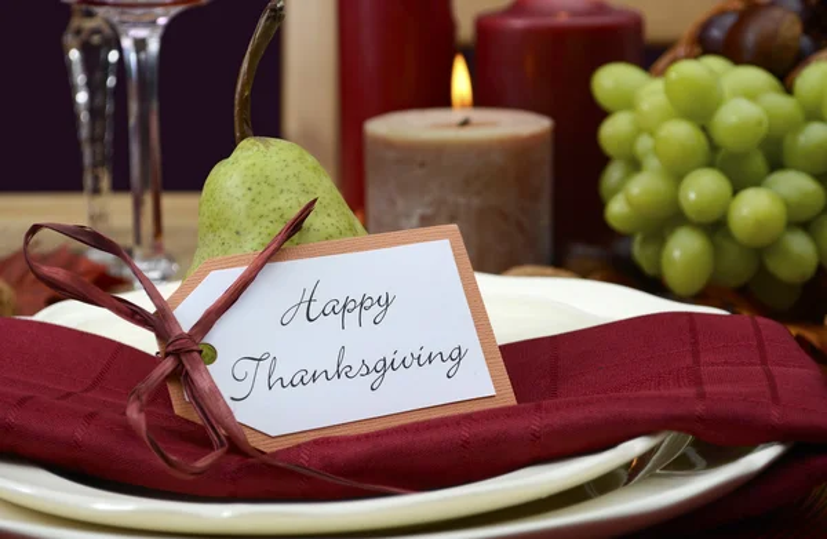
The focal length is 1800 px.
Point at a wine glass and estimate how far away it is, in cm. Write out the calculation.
Position in the image: (94, 112)
Opposite edges: (86, 7), (110, 272)
Size in the image = sqrt((110 - 86)^2 + (272 - 7)^2) = 266 px
Physical size: about 12.5 cm
Depth = focal length * physical size / size in the image = 1800 * 12.5 / 266 = 84.6 cm
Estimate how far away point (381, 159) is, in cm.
76.5
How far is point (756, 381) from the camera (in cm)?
49.2
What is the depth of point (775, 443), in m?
0.471
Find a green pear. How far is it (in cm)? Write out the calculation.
Position in the image: (268, 200)
Opposite edges: (199, 210), (338, 190)
Size in the image = sqrt((338 - 199)^2 + (210 - 190)^2) = 140 px
Physical size: about 4.1 cm
Depth = focal length * physical size / size in the image = 1800 * 4.1 / 140 = 52.7 cm
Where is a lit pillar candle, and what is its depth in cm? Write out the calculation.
Position in the image: (463, 177)
Opposite edges: (364, 133), (549, 215)
Size in the image = sqrt((549 - 364)^2 + (215 - 133)^2) = 202 px
Physical size: about 8.5 cm
Depth = focal length * physical size / size in the image = 1800 * 8.5 / 202 = 75.7 cm
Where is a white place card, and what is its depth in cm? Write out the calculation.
Position in the image: (350, 338)
Opposite edges: (185, 330), (488, 330)
Size in the image = 488 - 185 = 303 px
Physical size: about 8.4 cm
Depth = focal length * physical size / size in the image = 1800 * 8.4 / 303 = 49.9 cm
